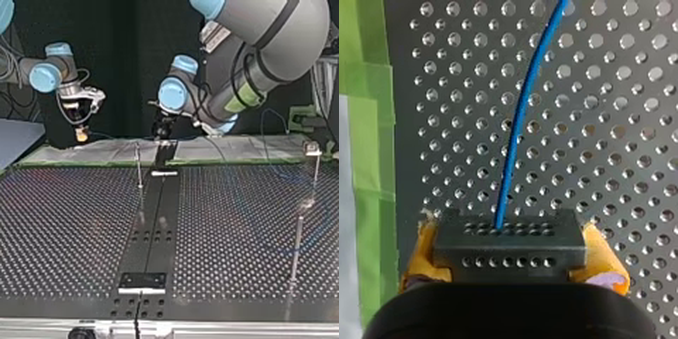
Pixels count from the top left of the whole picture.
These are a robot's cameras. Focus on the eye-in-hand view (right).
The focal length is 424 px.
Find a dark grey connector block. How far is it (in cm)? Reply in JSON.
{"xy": [509, 235], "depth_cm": 13.0}
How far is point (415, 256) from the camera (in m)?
0.132
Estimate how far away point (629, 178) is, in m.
0.310
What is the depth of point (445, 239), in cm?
12.8
